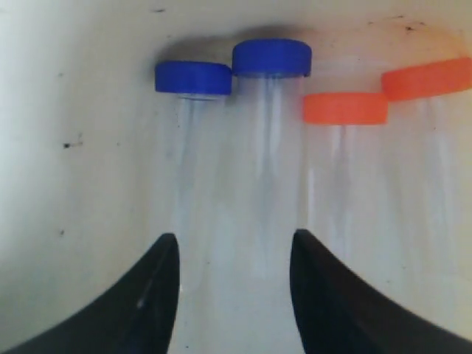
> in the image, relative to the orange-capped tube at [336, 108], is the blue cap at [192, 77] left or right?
left
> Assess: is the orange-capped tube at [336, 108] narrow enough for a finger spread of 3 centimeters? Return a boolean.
true
